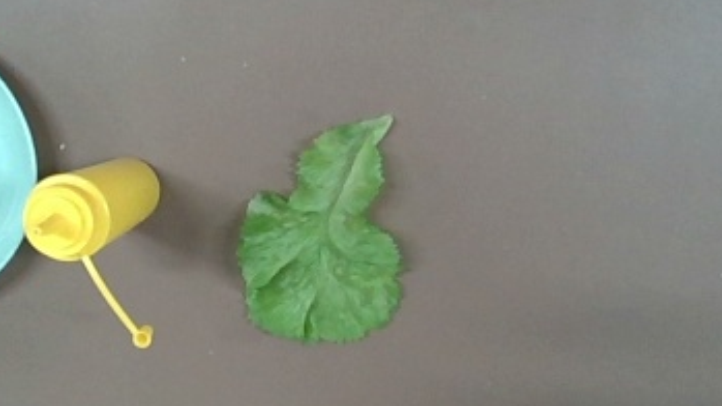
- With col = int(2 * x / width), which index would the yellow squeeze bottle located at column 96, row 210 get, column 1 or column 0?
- column 0
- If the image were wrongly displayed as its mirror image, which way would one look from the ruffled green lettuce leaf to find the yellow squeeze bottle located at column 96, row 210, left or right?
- right
